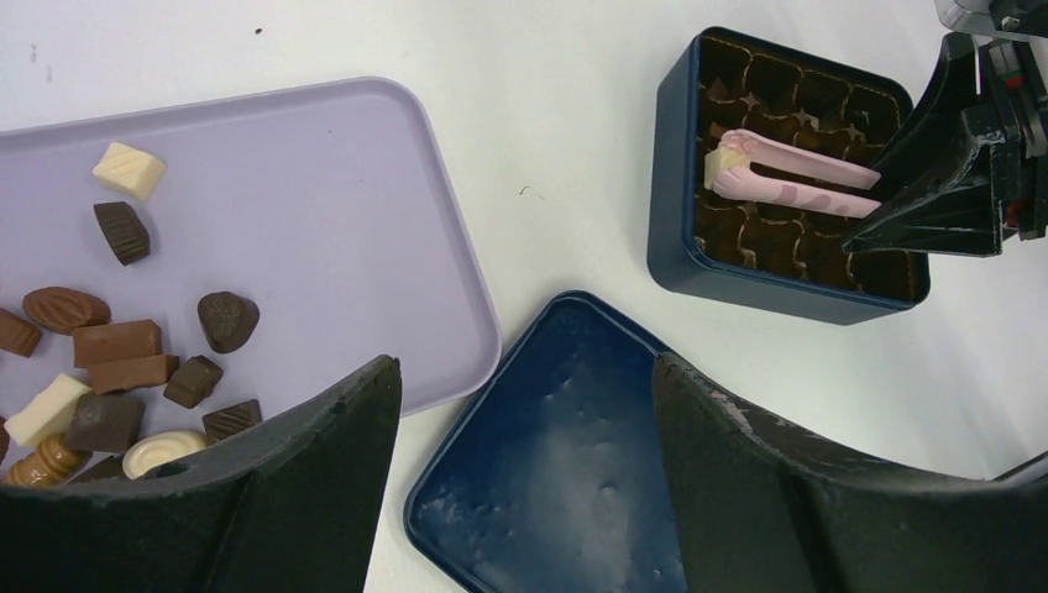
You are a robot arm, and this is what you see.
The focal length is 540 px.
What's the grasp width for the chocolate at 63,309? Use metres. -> 0.024 meters.
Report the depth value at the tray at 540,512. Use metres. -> 0.318 meters.
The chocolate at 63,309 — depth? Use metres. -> 0.274 meters.
